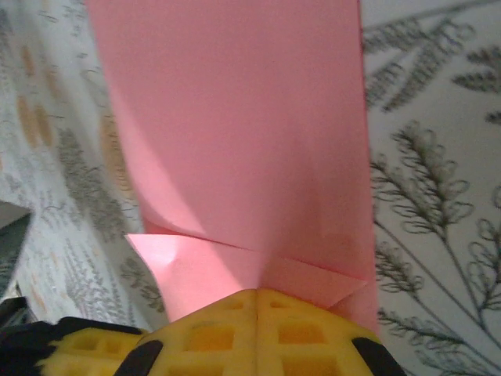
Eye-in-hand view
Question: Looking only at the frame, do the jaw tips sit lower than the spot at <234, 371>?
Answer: no

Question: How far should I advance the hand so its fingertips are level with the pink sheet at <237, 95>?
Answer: 1.5 cm

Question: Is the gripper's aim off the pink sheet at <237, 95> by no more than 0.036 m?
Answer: no

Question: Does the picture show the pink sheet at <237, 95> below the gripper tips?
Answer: no

